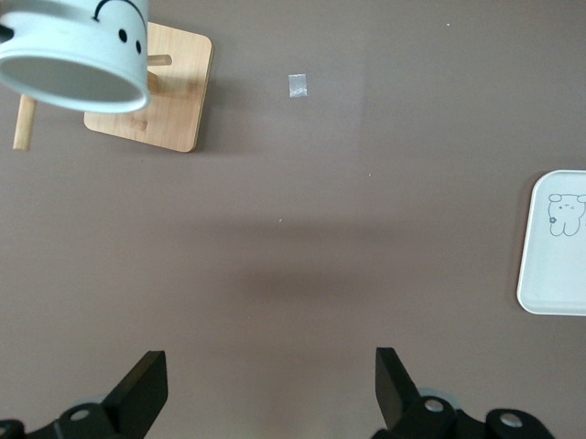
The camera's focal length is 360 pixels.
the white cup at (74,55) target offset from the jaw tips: left: 125 mm, then up: 160 mm, then forward: 65 mm
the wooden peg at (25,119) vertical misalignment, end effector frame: up: 134 mm
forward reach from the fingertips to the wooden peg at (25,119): 125 mm
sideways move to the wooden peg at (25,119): left: 204 mm
